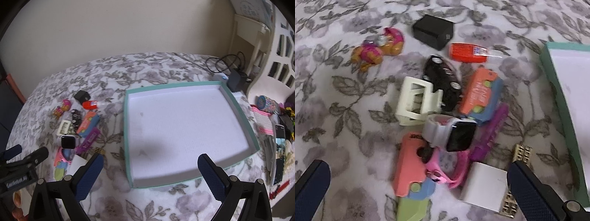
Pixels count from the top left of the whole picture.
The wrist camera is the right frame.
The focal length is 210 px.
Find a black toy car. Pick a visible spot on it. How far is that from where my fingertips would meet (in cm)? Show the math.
Where the fingertips would meet: at (417, 156), depth ≈ 13.1 cm
Black toy car: at (442, 82), depth ≈ 24.2 cm
Forward = object depth − fingertip depth = 24.2 − 13.1 = 11.1 cm
Right of the fingertips ≈ 3.0 cm
Down from the fingertips ≈ -5.7 cm
Distance = √(forward² + right² + down²) = √(11.1² + 3.0² + (-5.7)²) = 12.8 cm
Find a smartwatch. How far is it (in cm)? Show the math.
Location: (458, 135)
Edges: (422, 129), (473, 137)
Size in pixels = √((473 − 422)² + (137 − 129)²) = 52 px
Physical size ≈ 5.0 cm
Distance from the camera = focal length × physical size / size in pixels = 210 × 5.0 / 52 = 20.2 cm
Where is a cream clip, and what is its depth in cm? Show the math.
Location: (415, 101)
Edges: (398, 99), (440, 109)
Size in pixels = √((440 − 398)² + (109 − 99)²) = 43 px
Physical size ≈ 4.9 cm
Distance from the camera = focal length × physical size / size in pixels = 210 × 4.9 / 43 = 23.9 cm
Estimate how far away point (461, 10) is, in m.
0.334
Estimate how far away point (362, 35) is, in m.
0.334
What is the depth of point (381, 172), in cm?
22.4
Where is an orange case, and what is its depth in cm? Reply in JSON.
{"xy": [478, 91], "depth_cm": 23.9}
